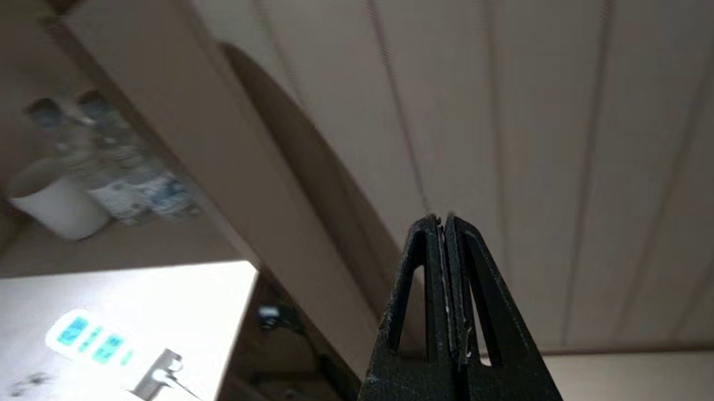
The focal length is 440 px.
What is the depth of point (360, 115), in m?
0.570
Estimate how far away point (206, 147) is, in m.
0.395
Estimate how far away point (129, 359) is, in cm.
48.9
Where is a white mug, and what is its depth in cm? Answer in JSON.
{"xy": [45, 191], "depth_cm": 59.2}
